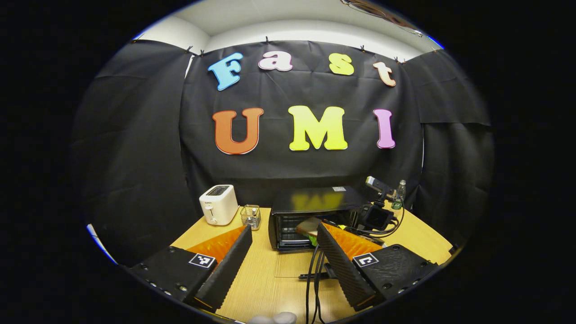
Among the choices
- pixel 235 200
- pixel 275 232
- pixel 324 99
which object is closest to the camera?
pixel 275 232

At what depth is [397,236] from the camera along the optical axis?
364mm

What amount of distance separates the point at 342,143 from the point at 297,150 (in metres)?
0.265

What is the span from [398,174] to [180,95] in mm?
1550

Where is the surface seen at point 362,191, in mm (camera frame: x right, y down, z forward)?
(460, 183, 772)

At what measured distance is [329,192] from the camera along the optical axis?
493 mm

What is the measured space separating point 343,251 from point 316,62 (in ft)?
3.526

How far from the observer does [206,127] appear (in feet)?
2.361

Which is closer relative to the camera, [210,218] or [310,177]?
[210,218]

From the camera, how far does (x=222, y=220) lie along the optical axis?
1.705 ft

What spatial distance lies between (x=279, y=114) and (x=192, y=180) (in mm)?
704

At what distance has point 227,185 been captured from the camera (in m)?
0.654

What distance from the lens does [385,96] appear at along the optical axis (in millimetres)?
716

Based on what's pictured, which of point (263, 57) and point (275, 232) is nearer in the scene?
point (275, 232)

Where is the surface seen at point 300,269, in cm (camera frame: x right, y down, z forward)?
(4.1, 34.5, 31.4)

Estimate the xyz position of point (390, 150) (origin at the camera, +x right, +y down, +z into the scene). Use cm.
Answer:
(66.7, -11.1, 73.4)

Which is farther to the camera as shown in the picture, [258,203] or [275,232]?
[258,203]

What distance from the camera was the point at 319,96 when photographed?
765 mm

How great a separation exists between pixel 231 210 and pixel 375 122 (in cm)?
97.0

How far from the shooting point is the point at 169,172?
61.3 centimetres

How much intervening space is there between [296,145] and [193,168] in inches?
25.36

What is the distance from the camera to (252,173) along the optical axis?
75.2 cm

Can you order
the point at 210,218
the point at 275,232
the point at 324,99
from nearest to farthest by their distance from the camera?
1. the point at 275,232
2. the point at 210,218
3. the point at 324,99
